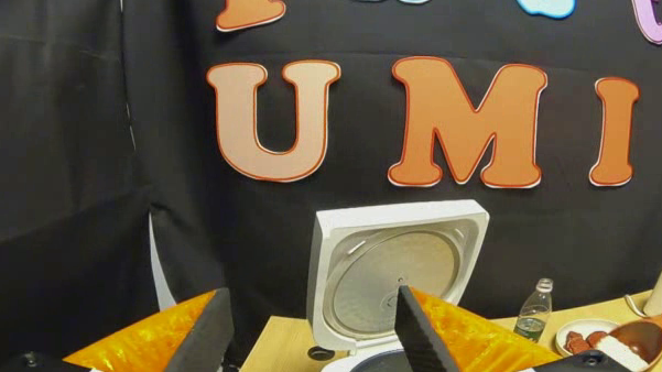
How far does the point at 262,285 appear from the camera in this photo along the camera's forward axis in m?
0.899

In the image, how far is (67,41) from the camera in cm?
55.7

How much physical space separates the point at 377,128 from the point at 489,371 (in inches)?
27.54

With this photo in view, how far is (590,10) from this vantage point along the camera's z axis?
2.007ft

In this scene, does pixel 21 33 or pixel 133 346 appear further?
pixel 21 33

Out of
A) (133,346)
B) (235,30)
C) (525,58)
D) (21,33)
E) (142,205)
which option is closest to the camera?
(133,346)

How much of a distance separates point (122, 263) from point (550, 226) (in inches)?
40.67

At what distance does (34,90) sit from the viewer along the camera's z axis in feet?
1.555

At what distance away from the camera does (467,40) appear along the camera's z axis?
2.247ft

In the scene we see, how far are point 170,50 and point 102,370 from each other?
0.923m

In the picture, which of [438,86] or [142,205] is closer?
[438,86]

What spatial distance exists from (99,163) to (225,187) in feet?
1.050

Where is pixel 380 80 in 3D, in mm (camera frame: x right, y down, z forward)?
(111, -257, 730)

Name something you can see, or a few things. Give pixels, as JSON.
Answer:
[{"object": "water bottle", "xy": [534, 309]}, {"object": "plate", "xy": [579, 329]}, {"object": "wooden spoon", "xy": [643, 336]}]

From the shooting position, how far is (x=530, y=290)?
0.762 meters

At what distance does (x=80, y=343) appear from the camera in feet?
1.765

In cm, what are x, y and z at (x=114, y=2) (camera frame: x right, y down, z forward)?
(-60.3, -56.4, 71.4)

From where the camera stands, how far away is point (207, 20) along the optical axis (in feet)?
2.480
